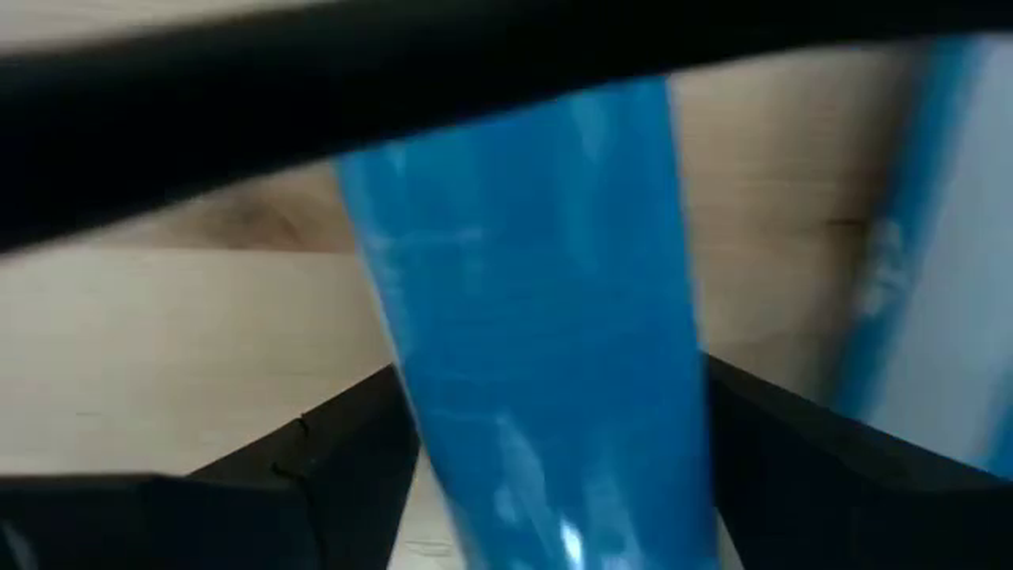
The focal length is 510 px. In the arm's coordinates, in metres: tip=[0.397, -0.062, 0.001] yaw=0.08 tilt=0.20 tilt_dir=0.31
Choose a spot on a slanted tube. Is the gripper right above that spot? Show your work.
Slanted tube: at (540, 349)
Going straight down, the gripper lands at: (557, 379)
Error right in the image ≈ -0.012 m
Error up in the image ≈ 0.021 m
Image right, in the arm's axes = (cos(yaw), sin(yaw)) = (cos(0.08), sin(0.08)) = (0.997, 0.080)
Image up, in the arm's axes = (-sin(yaw), cos(yaw)) = (-0.080, 0.997)
Move = error right * image right + error up * image up = -0.012 * (0.997, 0.080) + 0.021 * (-0.080, 0.997) = (-0.014, 0.020) m
Goal = tip + move = (0.397, -0.062) + (-0.014, 0.020) = (0.383, -0.042) m
Distance to move = sqrt((-0.014)^2 + 0.020^2) = 0.024 m
Lined up (within 0.02 m)? 0.024 >= 0.02, so no
